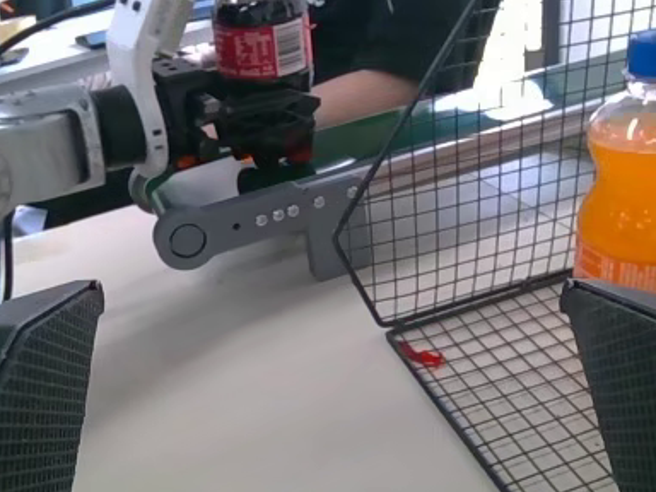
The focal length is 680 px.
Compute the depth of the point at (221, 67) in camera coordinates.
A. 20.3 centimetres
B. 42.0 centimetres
B. 42.0 centimetres
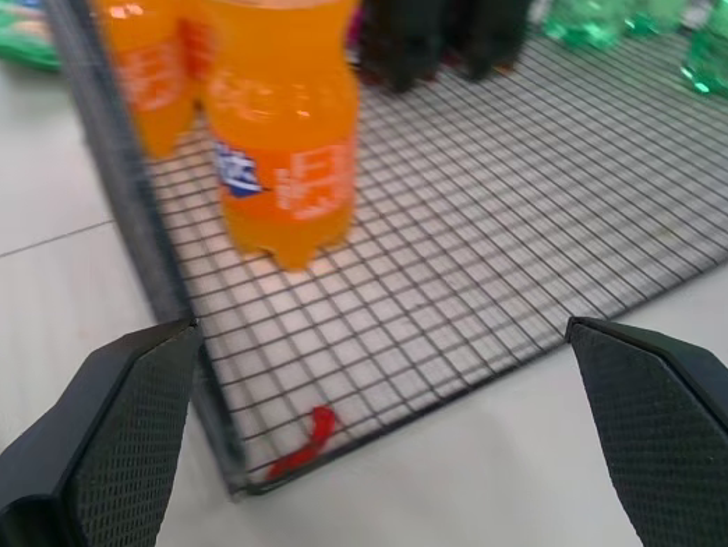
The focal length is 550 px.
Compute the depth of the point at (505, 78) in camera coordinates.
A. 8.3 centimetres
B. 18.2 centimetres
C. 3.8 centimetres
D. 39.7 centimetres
D. 39.7 centimetres
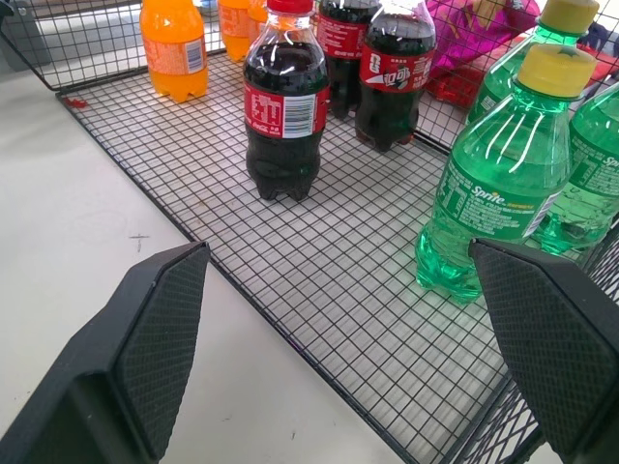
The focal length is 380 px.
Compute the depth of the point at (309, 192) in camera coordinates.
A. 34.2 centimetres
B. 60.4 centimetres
A. 34.2 centimetres
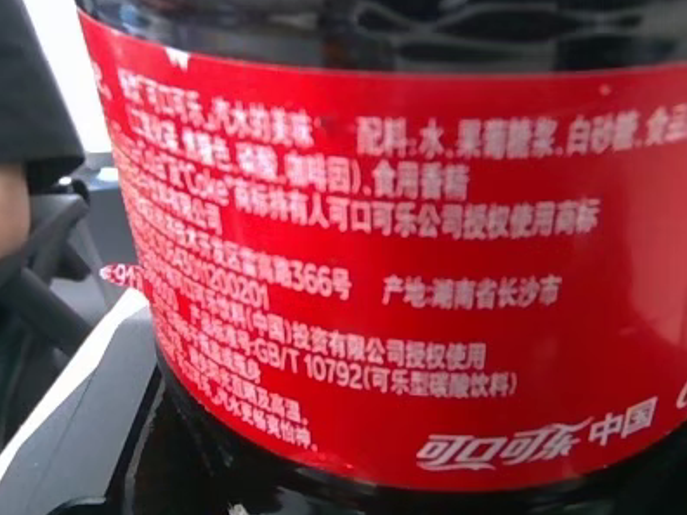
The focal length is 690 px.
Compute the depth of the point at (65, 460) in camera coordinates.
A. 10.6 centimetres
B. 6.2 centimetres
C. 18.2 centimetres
B. 6.2 centimetres
